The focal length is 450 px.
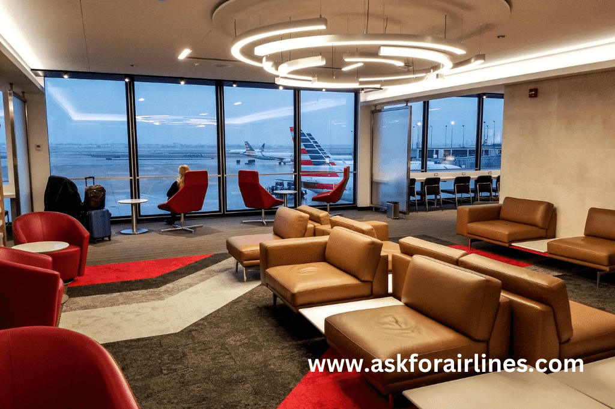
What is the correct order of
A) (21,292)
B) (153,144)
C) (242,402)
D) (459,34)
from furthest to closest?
(153,144)
(459,34)
(21,292)
(242,402)

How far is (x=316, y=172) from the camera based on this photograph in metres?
11.3

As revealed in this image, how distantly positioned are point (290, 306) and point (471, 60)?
11.9ft

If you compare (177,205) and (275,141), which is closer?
(177,205)

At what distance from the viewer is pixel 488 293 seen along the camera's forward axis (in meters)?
2.55

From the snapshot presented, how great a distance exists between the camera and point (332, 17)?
4.94 meters

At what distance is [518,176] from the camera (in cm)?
748

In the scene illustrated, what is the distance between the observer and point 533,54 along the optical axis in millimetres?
7004

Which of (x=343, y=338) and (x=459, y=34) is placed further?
(x=459, y=34)

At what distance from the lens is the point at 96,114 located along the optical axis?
9.38m

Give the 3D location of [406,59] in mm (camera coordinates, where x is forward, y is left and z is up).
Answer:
(7066, -1557, 2285)

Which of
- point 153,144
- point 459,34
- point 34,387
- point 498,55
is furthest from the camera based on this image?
point 153,144

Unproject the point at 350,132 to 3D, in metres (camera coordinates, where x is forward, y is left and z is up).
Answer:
(11.38, -1.09, 1.84)

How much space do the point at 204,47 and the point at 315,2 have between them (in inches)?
101

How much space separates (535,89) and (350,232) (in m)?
4.80

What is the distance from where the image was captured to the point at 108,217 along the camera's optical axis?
750cm

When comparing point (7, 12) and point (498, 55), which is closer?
point (7, 12)

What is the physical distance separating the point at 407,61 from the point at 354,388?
5701 millimetres

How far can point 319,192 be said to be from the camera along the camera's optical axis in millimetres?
11578

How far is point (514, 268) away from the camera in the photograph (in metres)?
2.86

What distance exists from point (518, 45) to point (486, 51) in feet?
1.80

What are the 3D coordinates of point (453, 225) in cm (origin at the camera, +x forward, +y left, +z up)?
(910, -297, -43)

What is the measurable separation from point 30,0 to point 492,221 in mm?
6562
